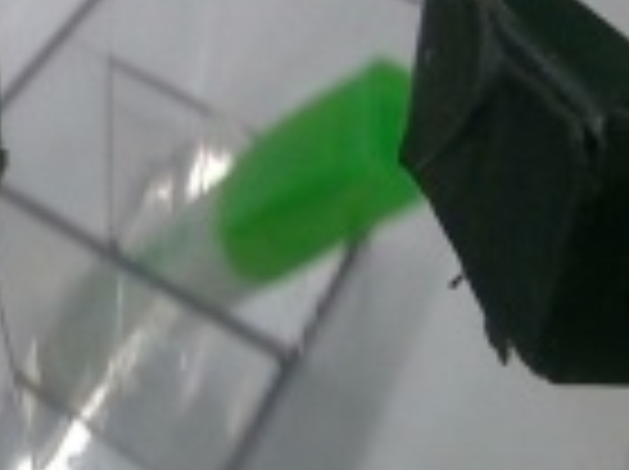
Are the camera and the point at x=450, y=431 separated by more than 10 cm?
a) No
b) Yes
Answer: b
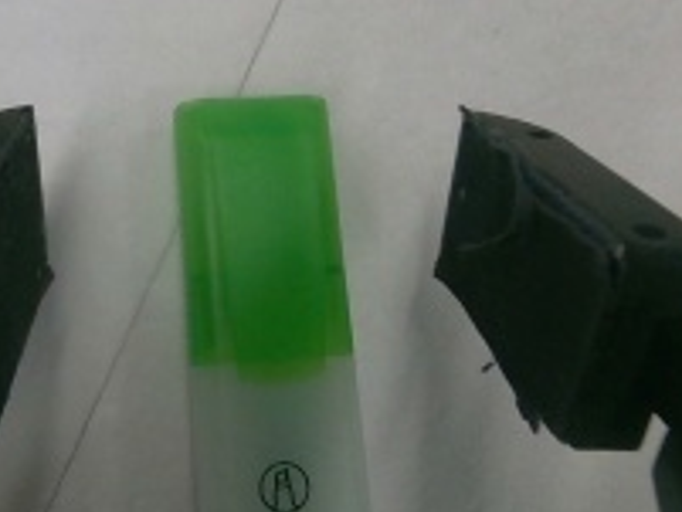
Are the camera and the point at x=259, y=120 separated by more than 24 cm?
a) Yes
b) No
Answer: b
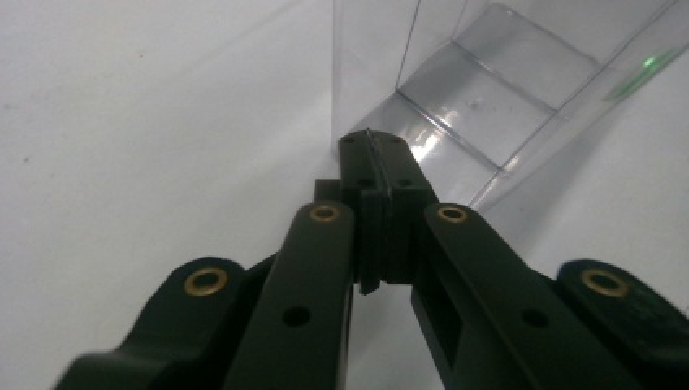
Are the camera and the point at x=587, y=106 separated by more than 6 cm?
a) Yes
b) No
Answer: a
